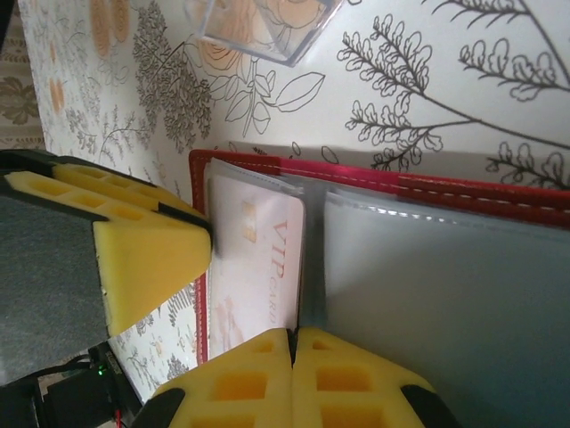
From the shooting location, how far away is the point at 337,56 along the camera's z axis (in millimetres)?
85

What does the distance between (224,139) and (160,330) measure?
16.9 centimetres

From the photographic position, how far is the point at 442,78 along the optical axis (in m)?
0.067

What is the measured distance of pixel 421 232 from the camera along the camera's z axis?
66mm

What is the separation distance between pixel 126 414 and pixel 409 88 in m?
0.424

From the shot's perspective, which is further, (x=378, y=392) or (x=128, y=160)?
(x=128, y=160)

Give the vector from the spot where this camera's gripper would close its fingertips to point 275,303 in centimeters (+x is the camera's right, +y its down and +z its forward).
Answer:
(-0.5, -1.1, 0.3)

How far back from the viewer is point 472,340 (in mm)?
63

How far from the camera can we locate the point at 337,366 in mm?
71

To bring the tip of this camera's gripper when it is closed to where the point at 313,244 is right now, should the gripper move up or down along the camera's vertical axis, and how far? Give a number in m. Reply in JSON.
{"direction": "up", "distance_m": 0.028}

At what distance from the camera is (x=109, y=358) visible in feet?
1.324

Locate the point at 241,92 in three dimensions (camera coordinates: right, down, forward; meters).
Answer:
(-0.016, -0.041, 0.118)

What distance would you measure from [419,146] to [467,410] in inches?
2.10

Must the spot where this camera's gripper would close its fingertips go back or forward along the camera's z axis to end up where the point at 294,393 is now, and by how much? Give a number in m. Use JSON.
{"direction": "back", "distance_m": 0.033}

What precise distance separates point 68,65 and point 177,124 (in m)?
0.221

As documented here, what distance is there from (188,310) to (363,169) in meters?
0.148

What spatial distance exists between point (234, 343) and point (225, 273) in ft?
0.082

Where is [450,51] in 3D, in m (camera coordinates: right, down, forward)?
(0.031, -0.031, 0.065)

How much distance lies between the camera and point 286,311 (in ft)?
0.304

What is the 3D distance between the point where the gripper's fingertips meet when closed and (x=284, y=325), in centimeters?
0.6

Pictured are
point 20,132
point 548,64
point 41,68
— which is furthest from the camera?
point 20,132

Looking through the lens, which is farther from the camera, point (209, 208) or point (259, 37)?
point (209, 208)

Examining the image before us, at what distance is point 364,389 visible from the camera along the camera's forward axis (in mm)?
69

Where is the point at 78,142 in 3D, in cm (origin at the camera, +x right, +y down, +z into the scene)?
(-19.8, -6.8, 32.8)

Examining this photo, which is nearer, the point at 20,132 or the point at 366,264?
the point at 366,264

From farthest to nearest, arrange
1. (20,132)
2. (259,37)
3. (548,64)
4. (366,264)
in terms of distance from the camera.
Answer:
(20,132) > (259,37) > (366,264) > (548,64)

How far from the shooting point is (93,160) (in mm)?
294
